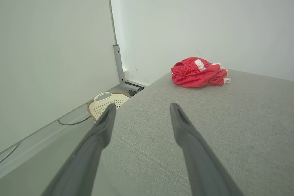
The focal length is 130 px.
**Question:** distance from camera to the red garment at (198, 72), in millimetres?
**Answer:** It's roughly 360 mm from the lens.

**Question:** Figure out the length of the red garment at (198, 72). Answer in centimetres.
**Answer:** I'd put the red garment at (198, 72) at 14.9 cm.

